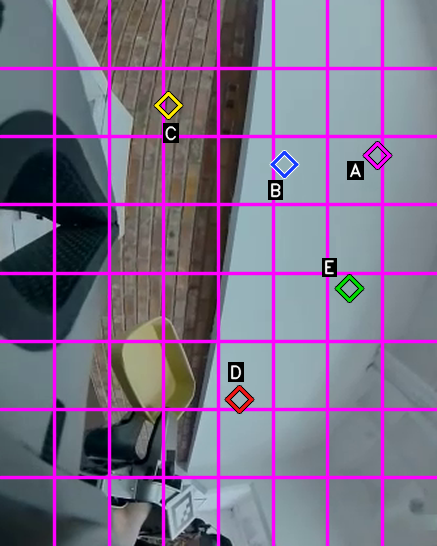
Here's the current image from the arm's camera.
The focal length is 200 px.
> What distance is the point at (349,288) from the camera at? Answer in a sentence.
The point at (349,288) is at a depth of 99 cm.
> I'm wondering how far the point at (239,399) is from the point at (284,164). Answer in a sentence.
The direct distance between the point at (284,164) and the point at (239,399) works out to 132 cm.
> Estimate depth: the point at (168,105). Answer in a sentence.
Measured from the camera, the point at (168,105) is 58 cm away.
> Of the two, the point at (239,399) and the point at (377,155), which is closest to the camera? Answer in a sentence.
Between the point at (239,399) and the point at (377,155), the lens is nearest to the point at (377,155).
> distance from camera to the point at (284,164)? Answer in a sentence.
Seen from the camera, the point at (284,164) lies at a depth of 65 cm.
